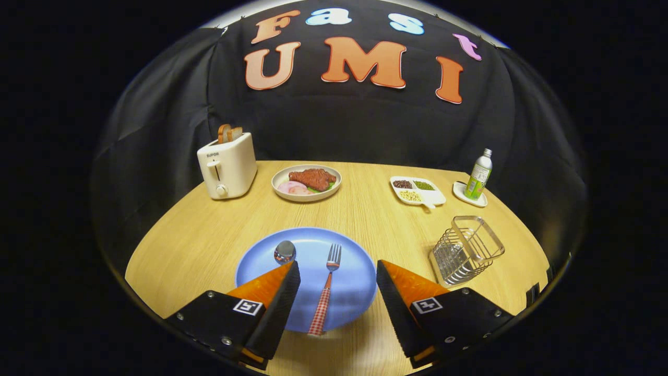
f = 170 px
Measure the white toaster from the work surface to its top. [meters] 0.161 m
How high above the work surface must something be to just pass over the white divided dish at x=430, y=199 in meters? 0.018 m
